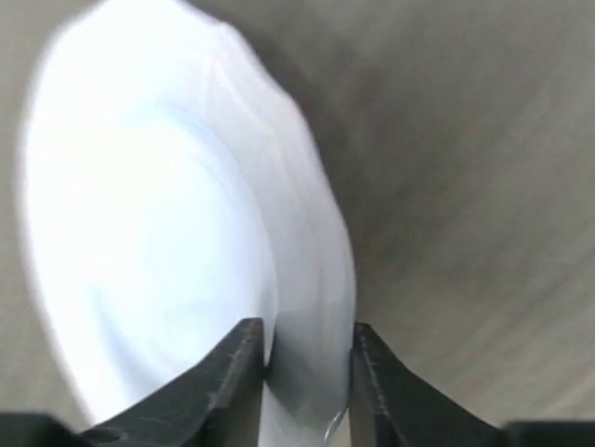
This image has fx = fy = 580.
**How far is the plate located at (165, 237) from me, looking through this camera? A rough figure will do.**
About 0.18 m.

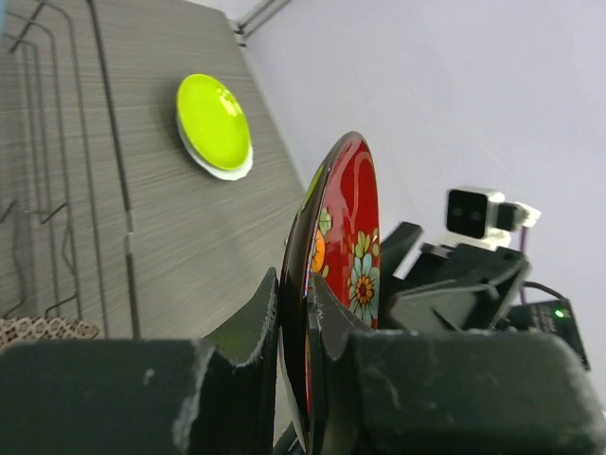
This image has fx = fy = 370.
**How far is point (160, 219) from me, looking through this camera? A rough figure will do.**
About 0.48 m.

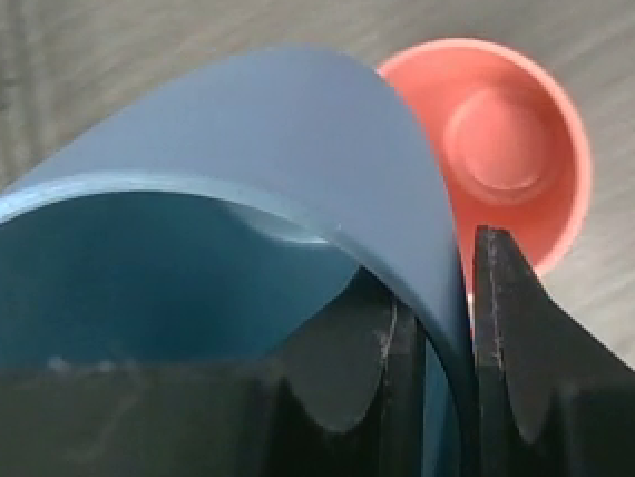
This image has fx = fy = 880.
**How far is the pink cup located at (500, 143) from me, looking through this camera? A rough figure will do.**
About 0.38 m.

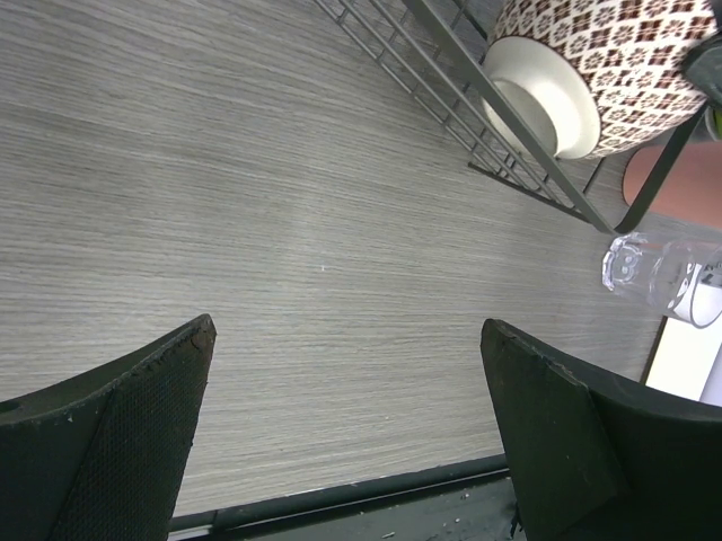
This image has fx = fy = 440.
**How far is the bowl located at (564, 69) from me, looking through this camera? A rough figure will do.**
About 0.19 m.

